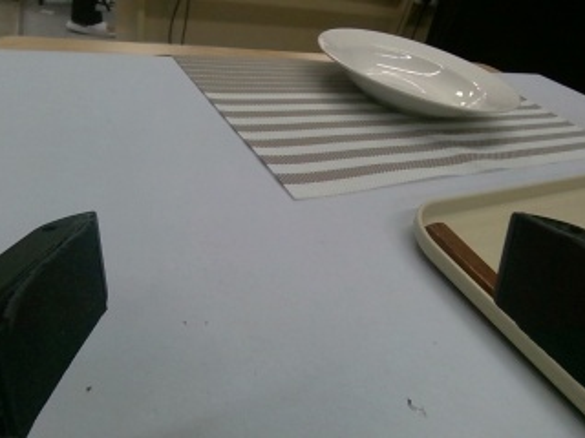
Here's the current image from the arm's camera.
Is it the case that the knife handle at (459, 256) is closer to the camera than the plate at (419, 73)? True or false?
True.
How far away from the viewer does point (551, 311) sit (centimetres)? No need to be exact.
8 centimetres.
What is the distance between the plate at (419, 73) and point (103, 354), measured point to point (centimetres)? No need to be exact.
47 centimetres.
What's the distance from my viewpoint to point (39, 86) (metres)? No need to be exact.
0.27 metres.
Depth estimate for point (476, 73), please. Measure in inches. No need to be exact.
19 inches.
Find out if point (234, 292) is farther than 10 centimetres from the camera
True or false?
True.
